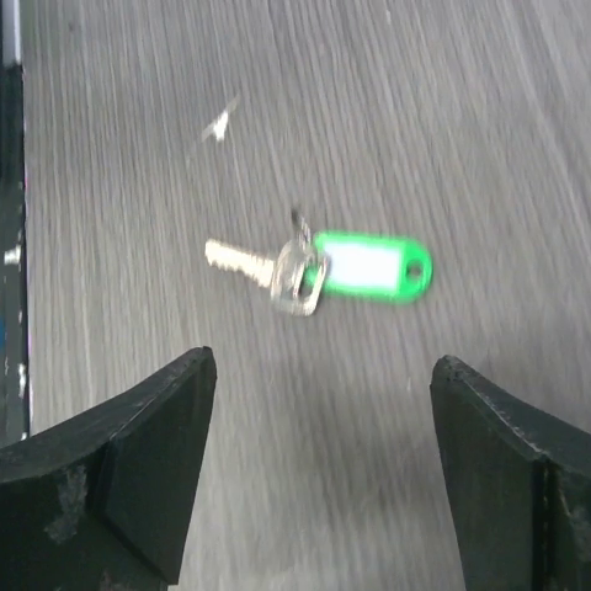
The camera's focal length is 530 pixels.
Distance from the fingertips to the green-tagged key: 0.054 metres.
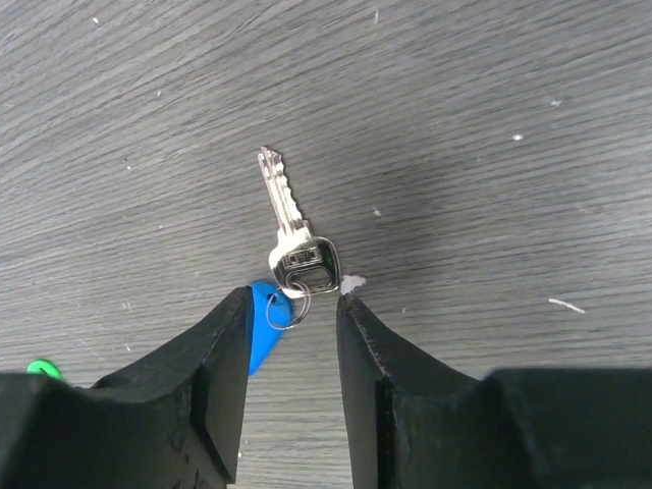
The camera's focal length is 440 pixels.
Distance from the fingertips to the blue key: 0.025 metres.
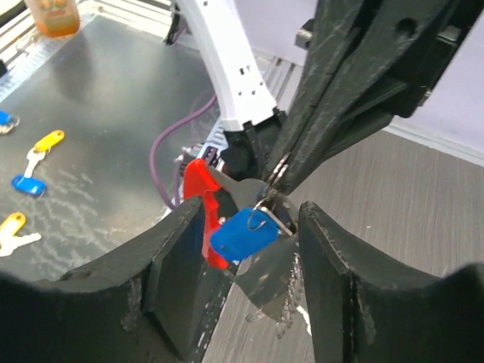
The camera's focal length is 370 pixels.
Distance from the fingertips to the blue key at (242,237): 0.027 metres.
